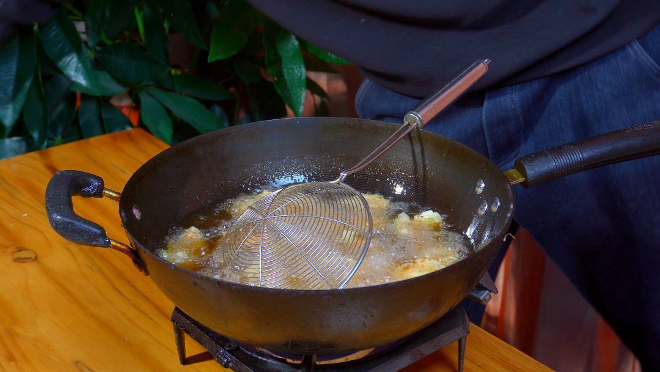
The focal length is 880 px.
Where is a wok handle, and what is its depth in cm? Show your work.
Pixel: (76, 222)
Endpoints: (54, 174), (145, 272)
Size in pixels = √((145 − 54)² + (272 − 174)²) = 134 px
True size ≈ 10.2 cm
Distance = focal length × true size ÷ size in pixels = 880 × 10.2 ÷ 134 = 67.0 cm
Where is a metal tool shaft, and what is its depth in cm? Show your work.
Pixel: (426, 111)
Endpoints: (335, 182), (489, 59)
Size in pixels = √((489 − 335)² + (182 − 59)²) = 197 px
True size ≈ 17.7 cm
Distance = focal length × true size ÷ size in pixels = 880 × 17.7 ÷ 197 = 79.1 cm
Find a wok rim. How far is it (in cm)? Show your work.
Pixel: (300, 291)
Endpoints: (122, 215), (511, 215)
Size in pixels = 511 − 122 = 389 px
True size ≈ 26.9 cm
Distance = focal length × true size ÷ size in pixels = 880 × 26.9 ÷ 389 = 60.9 cm
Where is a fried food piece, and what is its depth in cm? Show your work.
Pixel: (417, 268)
Endpoints: (392, 274), (446, 263)
Size in pixels = √((446 − 392)² + (274 − 263)²) = 55 px
True size ≈ 4.6 cm
Distance = focal length × true size ÷ size in pixels = 880 × 4.6 ÷ 55 = 73.6 cm
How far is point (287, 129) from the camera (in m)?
0.878
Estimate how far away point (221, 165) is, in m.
0.862
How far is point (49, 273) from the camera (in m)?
0.852
